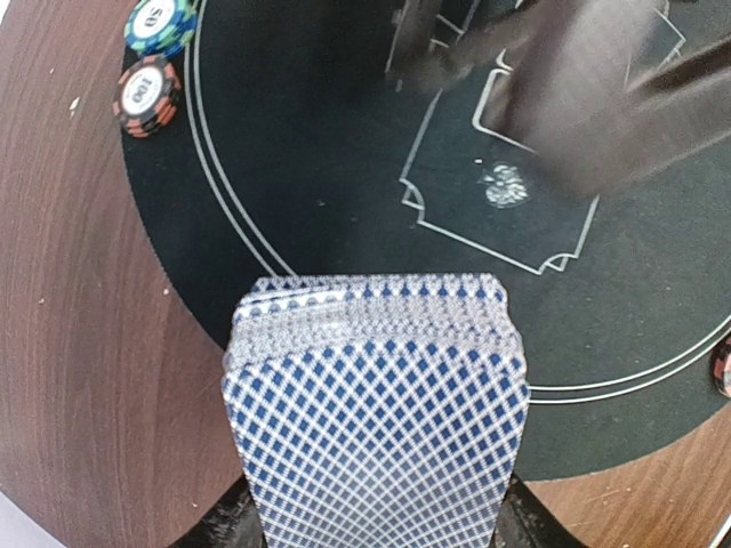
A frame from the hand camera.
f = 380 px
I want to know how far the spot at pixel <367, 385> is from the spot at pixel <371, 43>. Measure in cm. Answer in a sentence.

Taking depth into account, the spot at pixel <367, 385> and the spot at pixel <371, 43> are 15.8 centimetres apart.

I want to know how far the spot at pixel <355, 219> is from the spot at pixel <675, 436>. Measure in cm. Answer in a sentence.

Taking depth into account, the spot at pixel <355, 219> and the spot at pixel <675, 436> are 21.4 centimetres apart.

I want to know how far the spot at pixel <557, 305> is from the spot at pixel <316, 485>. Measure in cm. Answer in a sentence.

Taking depth into account, the spot at pixel <557, 305> and the spot at pixel <316, 485> are 13.5 centimetres apart.

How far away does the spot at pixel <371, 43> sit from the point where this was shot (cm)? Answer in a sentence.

In this image, the depth of the spot at pixel <371, 43> is roughly 15.6 centimetres.

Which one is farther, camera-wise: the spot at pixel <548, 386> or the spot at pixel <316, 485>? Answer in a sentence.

Of the two, the spot at pixel <548, 386> and the spot at pixel <316, 485>, the farther is the spot at pixel <548, 386>.

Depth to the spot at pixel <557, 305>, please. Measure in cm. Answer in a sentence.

The spot at pixel <557, 305> is at a depth of 16.2 centimetres.

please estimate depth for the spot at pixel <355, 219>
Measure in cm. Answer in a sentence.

The range from the camera to the spot at pixel <355, 219> is 16.5 centimetres.

